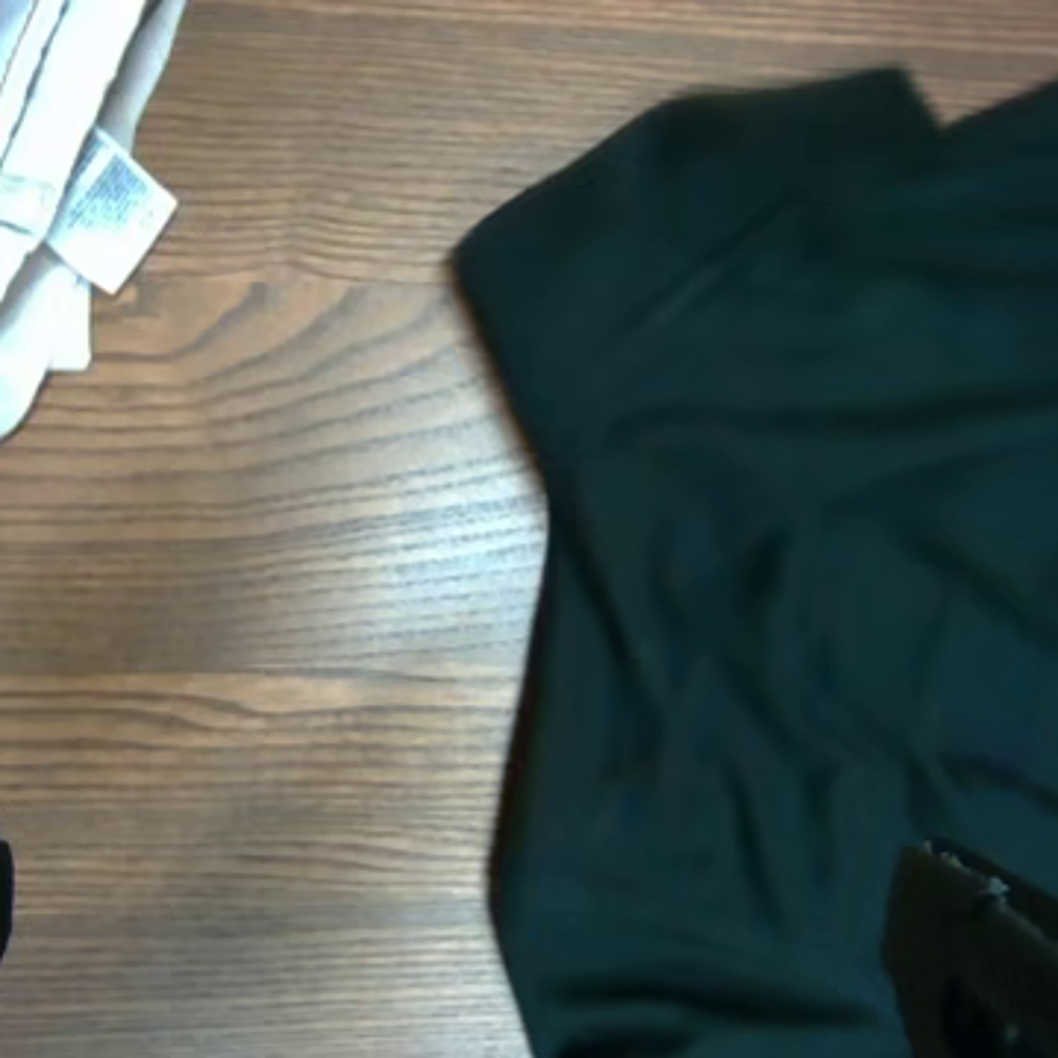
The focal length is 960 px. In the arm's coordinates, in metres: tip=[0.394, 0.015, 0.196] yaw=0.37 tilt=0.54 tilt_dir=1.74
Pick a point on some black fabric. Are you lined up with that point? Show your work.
Black fabric: at (953, 377)
Spot straight below the gripper: (371, 688)
Error right in the image ≈ 0.194 m
Error up in the image ≈ 0.105 m
Image right, in the arm's axes = (cos(yaw), sin(yaw)) = (cos(0.37), sin(0.37)) = (0.932, 0.362)
Image up, in the arm's axes = (-sin(yaw), cos(yaw)) = (-0.362, 0.932)
Move = error right * image right + error up * image up = 0.194 * (0.932, 0.362) + 0.105 * (-0.362, 0.932) = (0.143, 0.168) m
Target = tip + move = (0.394, 0.015) + (0.143, 0.168) = (0.537, 0.183) m
Distance to move = sqrt(0.143^2 + 0.168^2) = 0.221 m
Lined up (within 0.02 m)? 0.221 >= 0.02, so no
